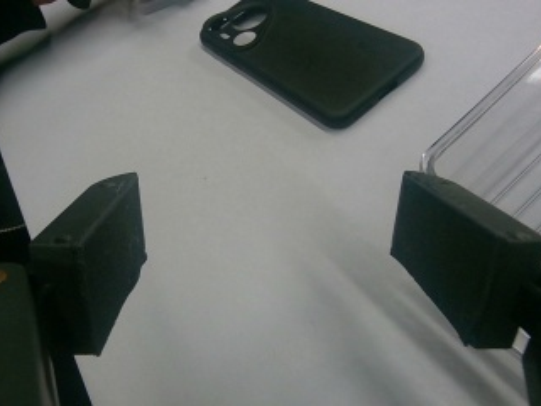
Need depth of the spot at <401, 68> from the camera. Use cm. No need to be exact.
That's 22 centimetres.

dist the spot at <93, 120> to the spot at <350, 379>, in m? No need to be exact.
About 0.26 metres, straight-line.

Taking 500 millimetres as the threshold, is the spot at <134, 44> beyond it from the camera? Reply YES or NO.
NO

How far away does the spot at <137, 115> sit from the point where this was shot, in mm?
Looks like 275 millimetres.

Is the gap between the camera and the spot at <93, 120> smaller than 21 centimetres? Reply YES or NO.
NO

